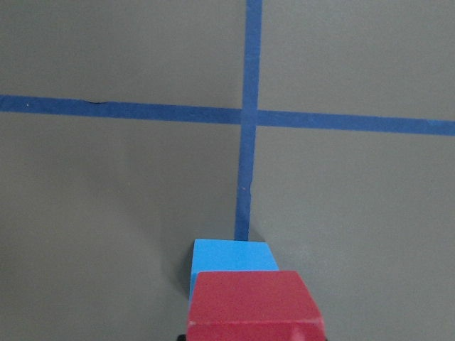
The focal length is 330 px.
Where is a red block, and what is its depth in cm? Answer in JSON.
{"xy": [245, 305], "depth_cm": 12.6}
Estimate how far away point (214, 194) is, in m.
0.219
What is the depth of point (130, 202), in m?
0.216
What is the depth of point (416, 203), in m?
0.230
